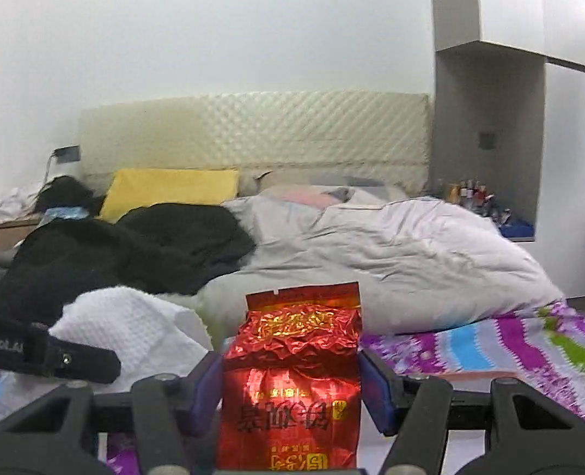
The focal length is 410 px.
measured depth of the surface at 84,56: 183 cm
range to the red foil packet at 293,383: 13 cm
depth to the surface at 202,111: 189 cm
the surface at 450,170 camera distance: 201 cm
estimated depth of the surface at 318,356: 14 cm
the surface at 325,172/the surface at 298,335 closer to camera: The surface at 298,335
